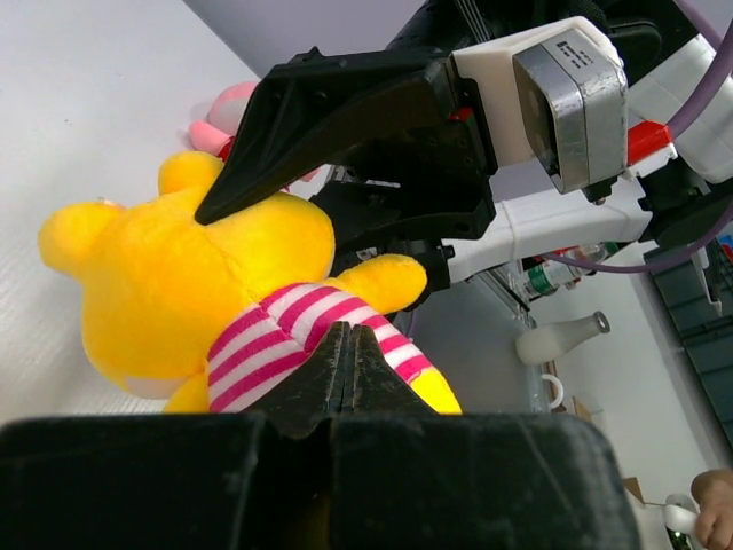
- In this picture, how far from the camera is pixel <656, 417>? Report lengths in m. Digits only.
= 2.197
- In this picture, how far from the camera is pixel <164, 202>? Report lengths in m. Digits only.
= 0.191
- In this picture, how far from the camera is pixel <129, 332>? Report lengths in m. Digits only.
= 0.170
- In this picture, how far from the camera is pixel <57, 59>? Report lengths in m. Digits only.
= 0.387
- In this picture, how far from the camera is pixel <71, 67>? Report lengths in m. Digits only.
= 0.394
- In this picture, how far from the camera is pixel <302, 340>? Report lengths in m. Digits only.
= 0.148
